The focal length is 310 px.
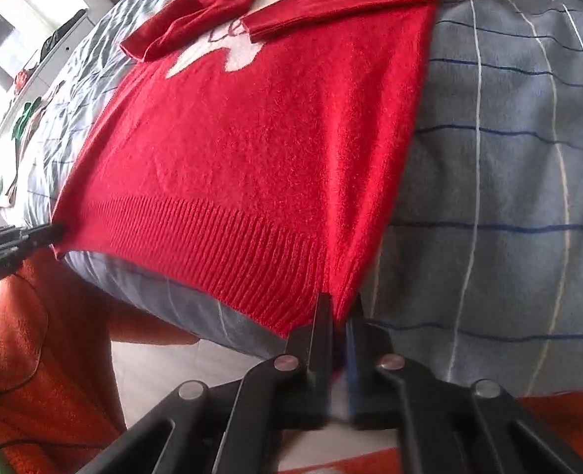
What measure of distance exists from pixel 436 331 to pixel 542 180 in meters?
0.090

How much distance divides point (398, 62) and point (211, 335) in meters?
0.225

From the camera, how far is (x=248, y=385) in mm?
71

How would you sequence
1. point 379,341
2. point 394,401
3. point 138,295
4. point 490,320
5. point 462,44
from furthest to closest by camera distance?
point 138,295 > point 462,44 > point 490,320 > point 379,341 > point 394,401

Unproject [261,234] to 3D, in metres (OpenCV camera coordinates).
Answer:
(-0.015, -0.001, 0.155)

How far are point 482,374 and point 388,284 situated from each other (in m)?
0.066

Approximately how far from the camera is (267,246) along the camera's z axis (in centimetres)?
15.2

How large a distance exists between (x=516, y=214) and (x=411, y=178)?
5.5 centimetres

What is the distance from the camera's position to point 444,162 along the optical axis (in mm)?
132

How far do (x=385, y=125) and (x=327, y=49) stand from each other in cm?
8.3

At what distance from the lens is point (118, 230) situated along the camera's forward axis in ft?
0.699

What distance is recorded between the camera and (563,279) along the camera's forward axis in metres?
0.092

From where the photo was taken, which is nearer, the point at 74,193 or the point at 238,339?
the point at 238,339

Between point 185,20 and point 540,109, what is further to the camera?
point 185,20

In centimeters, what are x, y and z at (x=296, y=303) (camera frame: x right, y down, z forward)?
(0.2, 3.1, 14.2)

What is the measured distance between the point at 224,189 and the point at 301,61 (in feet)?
0.332

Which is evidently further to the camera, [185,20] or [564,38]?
[185,20]

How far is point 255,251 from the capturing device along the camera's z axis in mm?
154

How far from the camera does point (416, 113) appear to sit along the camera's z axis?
14.2 cm

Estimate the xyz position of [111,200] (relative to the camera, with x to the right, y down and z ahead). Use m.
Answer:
(-0.155, -0.028, 0.226)

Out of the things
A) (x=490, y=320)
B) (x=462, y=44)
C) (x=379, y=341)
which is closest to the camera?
(x=379, y=341)

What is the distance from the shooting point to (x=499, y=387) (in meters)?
0.059

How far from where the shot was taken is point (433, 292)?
128mm
